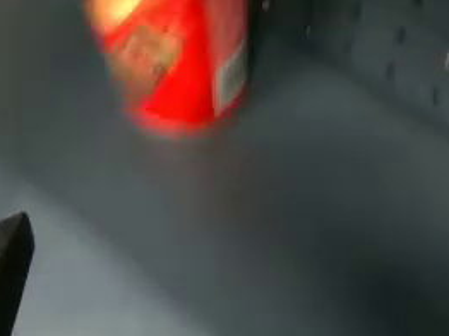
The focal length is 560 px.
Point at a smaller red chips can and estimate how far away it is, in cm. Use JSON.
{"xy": [172, 30], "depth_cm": 22.8}
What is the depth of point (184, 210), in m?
0.30
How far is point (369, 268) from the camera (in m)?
0.28
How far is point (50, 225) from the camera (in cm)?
29.6
